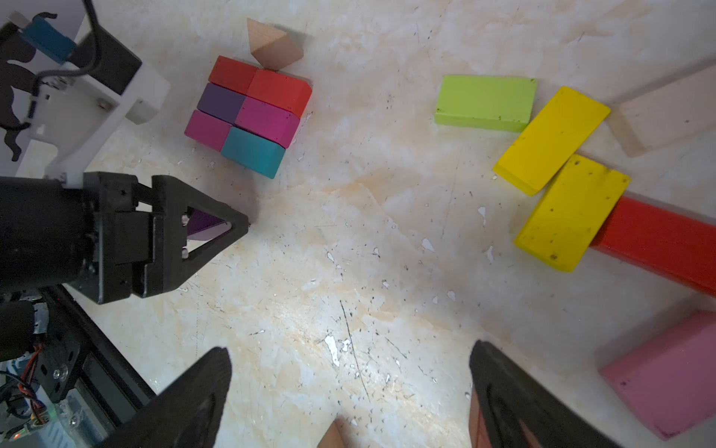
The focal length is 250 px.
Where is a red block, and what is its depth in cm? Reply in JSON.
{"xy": [277, 89], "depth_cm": 23.8}
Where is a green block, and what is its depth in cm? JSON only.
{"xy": [478, 101], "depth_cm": 17.6}
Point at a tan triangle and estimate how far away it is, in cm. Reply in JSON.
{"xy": [264, 34], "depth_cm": 23.4}
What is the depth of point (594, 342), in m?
0.148
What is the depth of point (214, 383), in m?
0.087
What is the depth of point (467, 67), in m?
0.196
